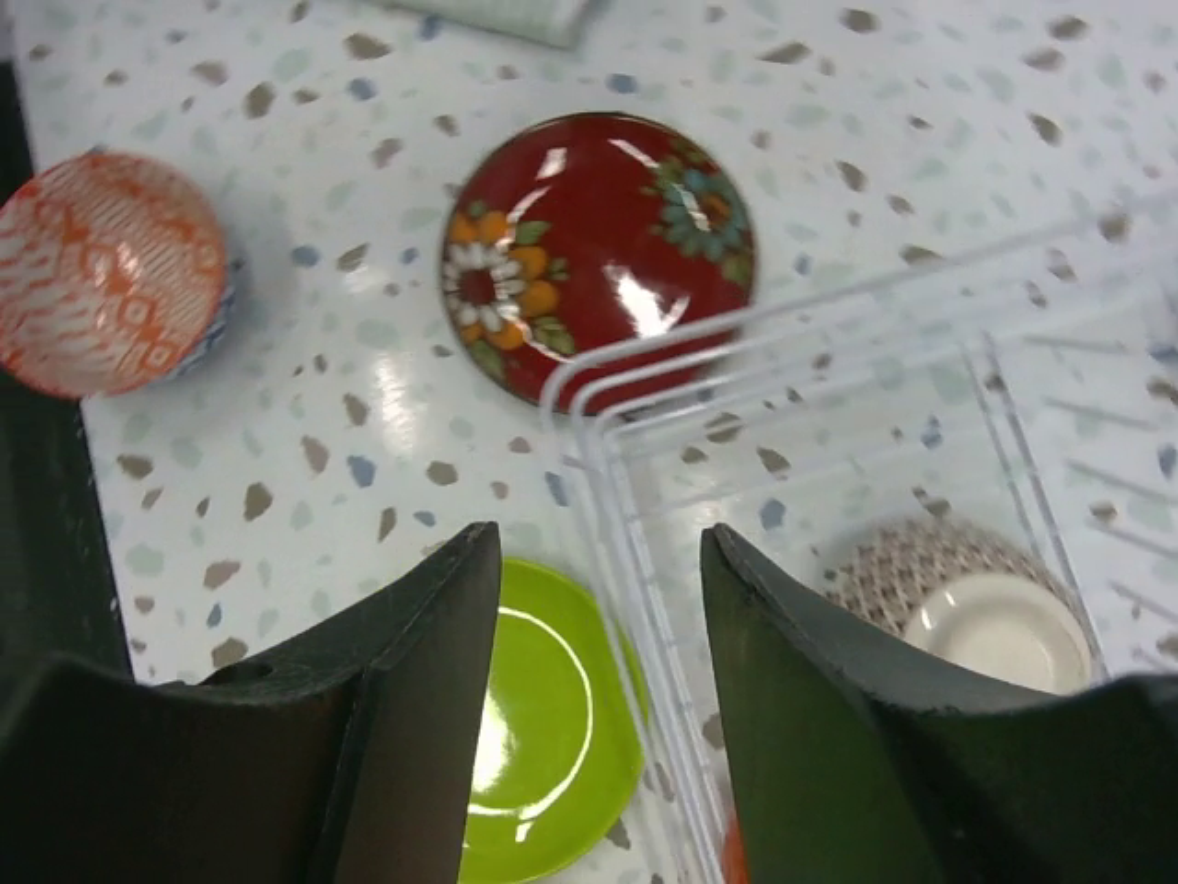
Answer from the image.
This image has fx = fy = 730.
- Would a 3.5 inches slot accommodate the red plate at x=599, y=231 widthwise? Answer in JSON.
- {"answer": false}
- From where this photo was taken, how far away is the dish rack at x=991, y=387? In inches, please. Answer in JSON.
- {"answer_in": 14.5}
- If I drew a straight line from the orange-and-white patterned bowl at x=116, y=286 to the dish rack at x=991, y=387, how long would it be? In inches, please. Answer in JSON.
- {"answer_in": 17.9}
